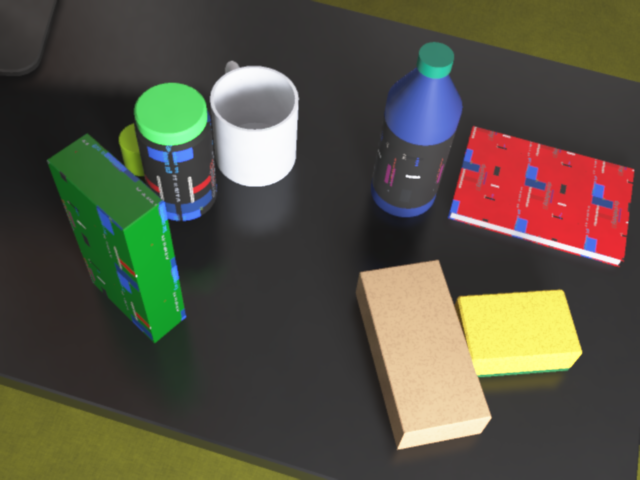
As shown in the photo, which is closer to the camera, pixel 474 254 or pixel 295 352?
pixel 295 352

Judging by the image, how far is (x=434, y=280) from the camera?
2.422ft

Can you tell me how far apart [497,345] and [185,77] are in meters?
0.46

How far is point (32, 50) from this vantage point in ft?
2.97

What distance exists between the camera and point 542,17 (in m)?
2.03

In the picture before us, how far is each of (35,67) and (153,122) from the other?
0.28 metres

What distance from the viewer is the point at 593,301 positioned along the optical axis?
0.78 meters

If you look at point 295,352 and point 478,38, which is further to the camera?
point 478,38

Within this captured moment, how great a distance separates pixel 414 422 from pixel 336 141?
0.34 meters

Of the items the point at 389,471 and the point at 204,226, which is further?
the point at 204,226

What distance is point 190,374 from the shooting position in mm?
719

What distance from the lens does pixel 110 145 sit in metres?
0.85

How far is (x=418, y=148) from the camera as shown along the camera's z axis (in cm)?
73.0

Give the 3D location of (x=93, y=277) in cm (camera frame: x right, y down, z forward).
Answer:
(-21.2, 3.5, 74.6)

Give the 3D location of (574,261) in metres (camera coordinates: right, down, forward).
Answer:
(0.258, 0.022, 0.808)

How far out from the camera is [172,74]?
2.992 ft

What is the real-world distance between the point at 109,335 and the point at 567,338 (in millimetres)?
417
